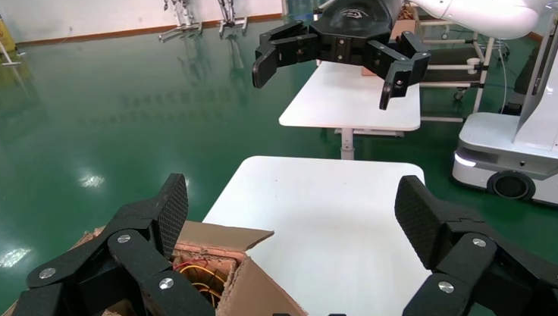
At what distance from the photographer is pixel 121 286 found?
0.338 ft

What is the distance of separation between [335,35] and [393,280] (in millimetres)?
472

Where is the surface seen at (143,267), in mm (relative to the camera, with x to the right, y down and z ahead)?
(-39, 31, 92)

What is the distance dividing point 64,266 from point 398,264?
0.634m

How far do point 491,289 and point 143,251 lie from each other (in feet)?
0.358

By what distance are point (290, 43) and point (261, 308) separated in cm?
29.8

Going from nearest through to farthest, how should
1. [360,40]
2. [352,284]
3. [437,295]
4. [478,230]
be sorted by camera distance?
[437,295]
[478,230]
[360,40]
[352,284]

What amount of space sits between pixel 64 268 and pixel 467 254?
12.0cm

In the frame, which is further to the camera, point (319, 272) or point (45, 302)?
point (319, 272)

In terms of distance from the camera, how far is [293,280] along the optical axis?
61.9 centimetres

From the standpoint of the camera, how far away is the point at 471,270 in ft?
0.305

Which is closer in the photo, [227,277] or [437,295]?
[437,295]

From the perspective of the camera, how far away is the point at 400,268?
0.621m

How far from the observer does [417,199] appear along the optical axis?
140 millimetres

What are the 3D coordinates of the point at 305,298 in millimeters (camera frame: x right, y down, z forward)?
(47, 253, 588)

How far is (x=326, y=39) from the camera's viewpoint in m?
0.326

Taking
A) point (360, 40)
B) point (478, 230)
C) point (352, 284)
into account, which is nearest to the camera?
point (478, 230)

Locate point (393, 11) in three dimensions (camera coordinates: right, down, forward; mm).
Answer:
(126, -161, 368)

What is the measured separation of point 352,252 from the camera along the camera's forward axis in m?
0.659

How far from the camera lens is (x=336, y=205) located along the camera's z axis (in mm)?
772

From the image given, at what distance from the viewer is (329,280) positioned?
0.611 meters

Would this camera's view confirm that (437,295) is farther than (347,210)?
No
